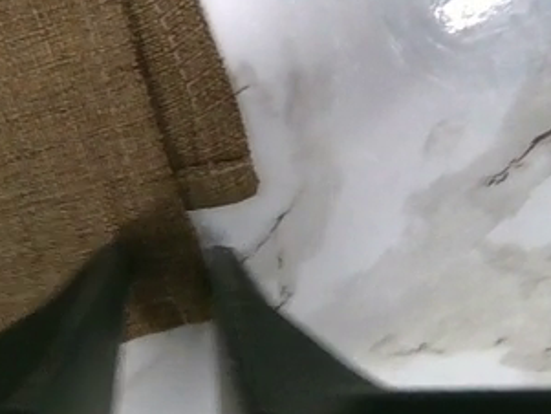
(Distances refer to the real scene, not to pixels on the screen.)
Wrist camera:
Euclidean distance the spot at pixel (546, 0) to the spot at pixel (529, 319): 7 cm
d(the spot at pixel (511, 224), the spot at pixel (275, 209)): 5 cm
foreground pick, the spot at pixel (130, 110) vs the spot at pixel (529, 319): the spot at pixel (130, 110)
the spot at pixel (511, 224) depth: 15 cm
Euclidean the spot at pixel (462, 57)–the spot at pixel (130, 110): 6 cm
the spot at pixel (275, 209) depth from viewpoint: 15 cm
depth of the spot at pixel (462, 57): 14 cm
